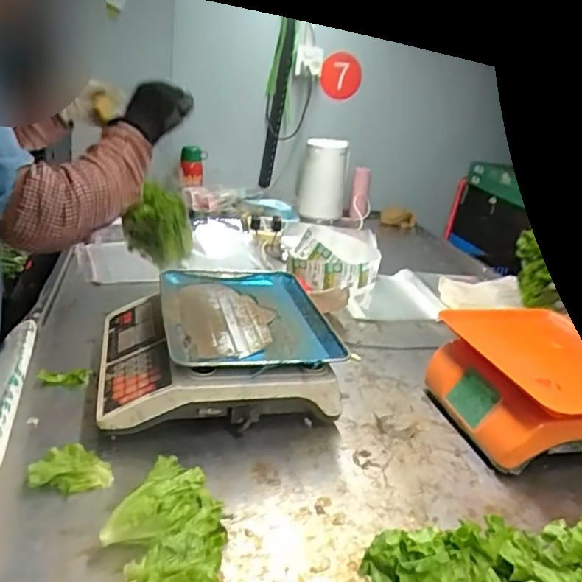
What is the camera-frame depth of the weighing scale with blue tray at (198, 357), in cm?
84.3
